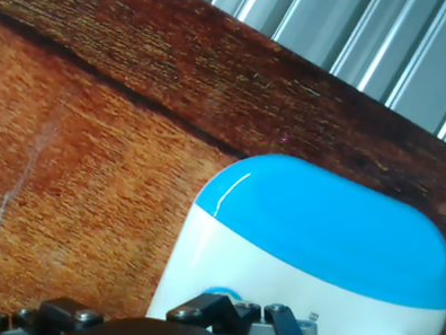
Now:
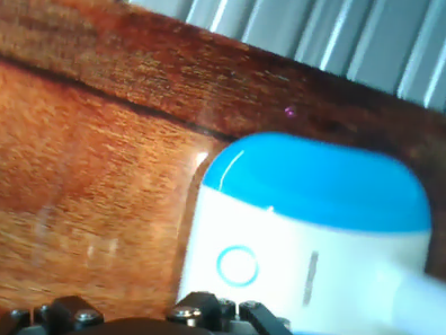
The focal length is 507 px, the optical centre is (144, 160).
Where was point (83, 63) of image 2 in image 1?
[78, 29]
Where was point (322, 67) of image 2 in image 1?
[361, 87]
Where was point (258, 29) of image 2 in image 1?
[294, 28]
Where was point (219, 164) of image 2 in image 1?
[219, 182]
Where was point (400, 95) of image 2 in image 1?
[442, 137]
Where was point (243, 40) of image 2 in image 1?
[275, 37]
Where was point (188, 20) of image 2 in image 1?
[214, 2]
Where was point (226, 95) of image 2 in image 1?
[243, 100]
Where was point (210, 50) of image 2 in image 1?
[233, 42]
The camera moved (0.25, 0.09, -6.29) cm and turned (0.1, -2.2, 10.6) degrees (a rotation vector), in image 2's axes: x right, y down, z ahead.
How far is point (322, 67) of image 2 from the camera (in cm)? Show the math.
Match in image 1: (361, 87)
Lens distortion: small
Corrected for the turn = (361, 87) rotated by (-0.1, 2.2, -10.6) degrees = (367, 46)
Shift in x = 367 − 322 = 45 px
Pixels from centre = 367 − 144 = 223 px
Depth = (focal length × move right − pixels from centre × move ahead) ÷ shift = (507 × 0.25 − 223 × (-6.29)) ÷ 45 = (126.75 − (-1402.67)) ÷ 45 = 1529.42 ÷ 45 = 34.0 cm
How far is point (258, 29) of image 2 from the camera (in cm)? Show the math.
Match in image 1: (294, 28)
Lens distortion: small
Corrected for the turn = (294, 28) rotated by (-0.1, 2.2, -10.6) degrees = (288, 0)
Shift in x = 288 − 258 = 30 px
Pixels from centre = 288 − 144 = 144 px
Depth = (focal length × move right − pixels from centre × move ahead) ÷ shift = (507 × 0.25 − 144 × (-6.29)) ÷ 30 = (126.75 − (-905.76)) ÷ 30 = 1032.51 ÷ 30 = 34.4 cm
